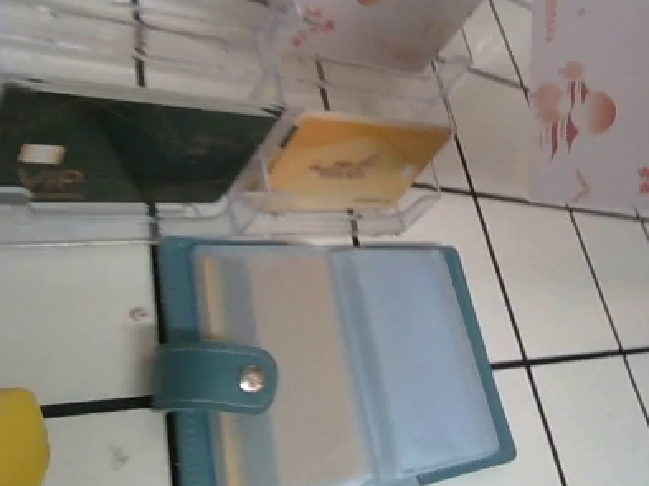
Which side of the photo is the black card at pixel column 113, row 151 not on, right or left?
right
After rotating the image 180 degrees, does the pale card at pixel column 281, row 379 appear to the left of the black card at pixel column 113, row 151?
yes
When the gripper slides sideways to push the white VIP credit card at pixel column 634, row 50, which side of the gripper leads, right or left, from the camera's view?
right
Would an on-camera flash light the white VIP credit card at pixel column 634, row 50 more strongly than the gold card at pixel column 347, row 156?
yes
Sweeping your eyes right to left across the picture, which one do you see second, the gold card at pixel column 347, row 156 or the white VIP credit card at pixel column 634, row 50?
the gold card
